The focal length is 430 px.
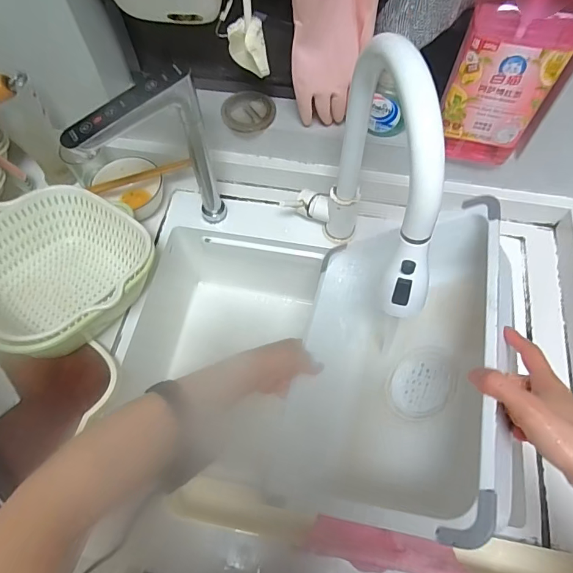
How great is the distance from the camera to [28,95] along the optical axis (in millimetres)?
619

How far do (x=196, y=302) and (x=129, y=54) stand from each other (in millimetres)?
442

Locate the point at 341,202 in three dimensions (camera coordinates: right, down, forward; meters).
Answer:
(0.080, -0.123, 0.625)

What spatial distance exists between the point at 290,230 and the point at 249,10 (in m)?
0.34

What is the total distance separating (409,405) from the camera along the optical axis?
1.707 feet

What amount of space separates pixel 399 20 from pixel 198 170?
324 millimetres

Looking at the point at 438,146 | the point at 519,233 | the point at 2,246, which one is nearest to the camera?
the point at 438,146

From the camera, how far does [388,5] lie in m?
0.53

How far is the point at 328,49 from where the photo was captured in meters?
0.52

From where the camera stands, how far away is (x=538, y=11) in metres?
0.45

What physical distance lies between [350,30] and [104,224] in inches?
17.30

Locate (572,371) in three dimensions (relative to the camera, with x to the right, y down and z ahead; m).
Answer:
(0.398, 0.119, 0.593)

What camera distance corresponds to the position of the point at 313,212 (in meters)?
0.67

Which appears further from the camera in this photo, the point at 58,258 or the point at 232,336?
the point at 232,336

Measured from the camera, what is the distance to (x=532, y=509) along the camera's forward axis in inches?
20.66

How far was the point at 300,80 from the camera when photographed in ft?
1.84

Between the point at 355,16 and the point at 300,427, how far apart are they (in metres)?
0.51

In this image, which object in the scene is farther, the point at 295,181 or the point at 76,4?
the point at 295,181

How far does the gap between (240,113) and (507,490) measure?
58.6cm

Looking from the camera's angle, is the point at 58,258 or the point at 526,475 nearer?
the point at 526,475

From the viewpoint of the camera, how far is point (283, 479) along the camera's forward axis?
0.53 metres

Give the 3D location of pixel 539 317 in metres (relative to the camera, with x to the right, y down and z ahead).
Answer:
(0.380, 0.046, 0.640)

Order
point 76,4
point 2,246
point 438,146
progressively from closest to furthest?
point 438,146, point 76,4, point 2,246
